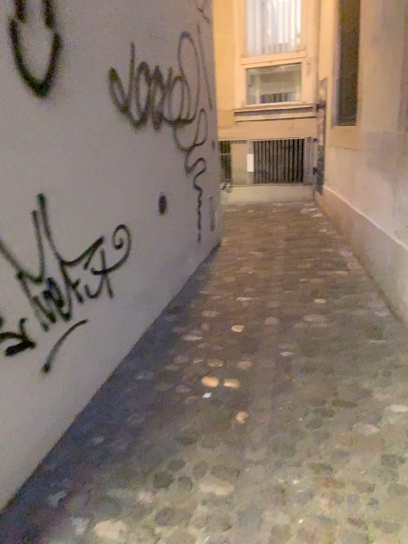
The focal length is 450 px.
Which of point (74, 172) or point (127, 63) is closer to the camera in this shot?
point (74, 172)

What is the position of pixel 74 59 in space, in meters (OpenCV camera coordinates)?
(-0.53, -0.85, 1.87)

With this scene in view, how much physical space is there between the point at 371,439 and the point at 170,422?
819 millimetres

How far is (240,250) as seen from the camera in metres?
3.98

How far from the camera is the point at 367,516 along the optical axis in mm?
1466

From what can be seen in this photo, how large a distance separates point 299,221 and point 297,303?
6.82ft

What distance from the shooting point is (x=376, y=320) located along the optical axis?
2.64 meters

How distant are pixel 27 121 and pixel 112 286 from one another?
0.93 metres

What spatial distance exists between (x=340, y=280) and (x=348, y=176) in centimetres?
118

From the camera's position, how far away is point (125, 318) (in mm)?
2406

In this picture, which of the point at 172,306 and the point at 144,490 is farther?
the point at 172,306

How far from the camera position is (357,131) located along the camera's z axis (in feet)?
11.3

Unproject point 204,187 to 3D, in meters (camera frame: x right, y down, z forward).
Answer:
(0.01, -0.64, 3.67)

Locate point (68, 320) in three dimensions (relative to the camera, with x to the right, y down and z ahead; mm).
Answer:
(-570, 232, 1909)

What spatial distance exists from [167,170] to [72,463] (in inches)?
72.1

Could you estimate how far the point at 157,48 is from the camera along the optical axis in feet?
8.70

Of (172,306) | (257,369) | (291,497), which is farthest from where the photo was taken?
(172,306)

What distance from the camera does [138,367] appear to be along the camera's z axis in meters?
2.32

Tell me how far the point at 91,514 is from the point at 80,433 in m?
0.41

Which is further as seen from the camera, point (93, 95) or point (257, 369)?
point (257, 369)

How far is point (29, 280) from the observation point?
167cm

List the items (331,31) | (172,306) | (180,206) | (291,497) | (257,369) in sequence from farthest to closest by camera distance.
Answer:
(331,31) > (180,206) > (172,306) > (257,369) > (291,497)

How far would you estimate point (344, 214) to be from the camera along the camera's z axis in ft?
13.5
